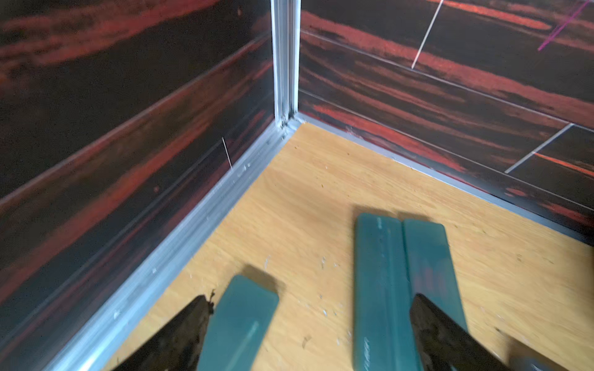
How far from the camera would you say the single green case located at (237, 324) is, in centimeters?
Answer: 25
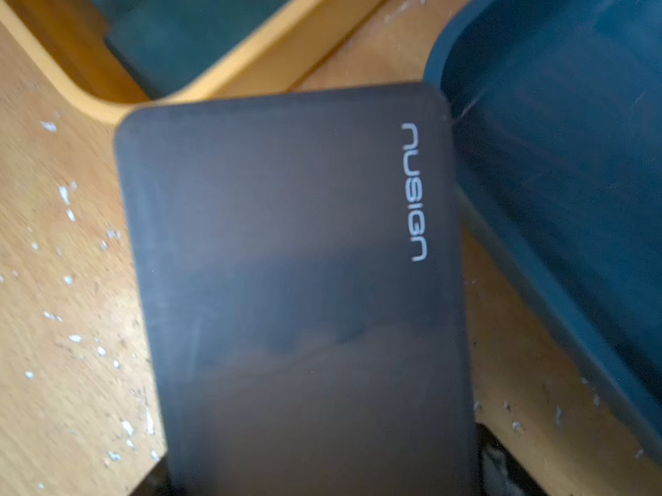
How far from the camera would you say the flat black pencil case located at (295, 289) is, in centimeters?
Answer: 7
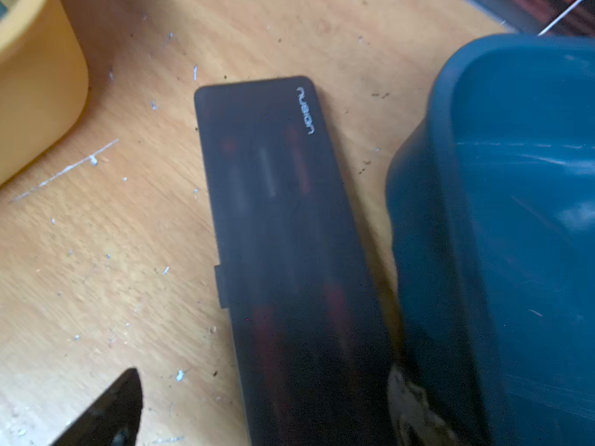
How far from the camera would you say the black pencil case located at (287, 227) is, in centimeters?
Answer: 15
